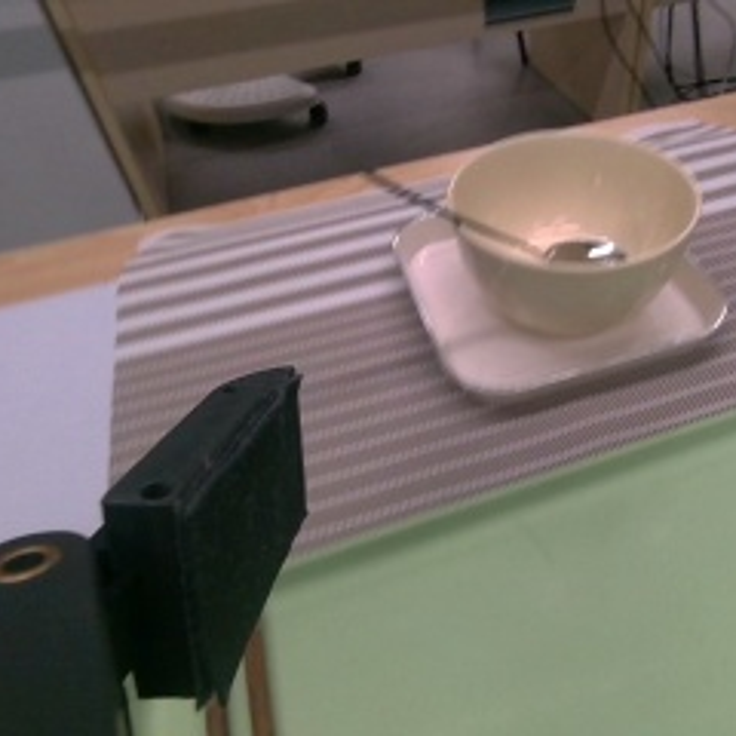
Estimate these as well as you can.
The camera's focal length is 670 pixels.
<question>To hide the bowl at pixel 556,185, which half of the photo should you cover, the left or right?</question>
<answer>Right</answer>
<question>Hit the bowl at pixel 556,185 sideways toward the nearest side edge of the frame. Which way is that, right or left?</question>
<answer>Right</answer>
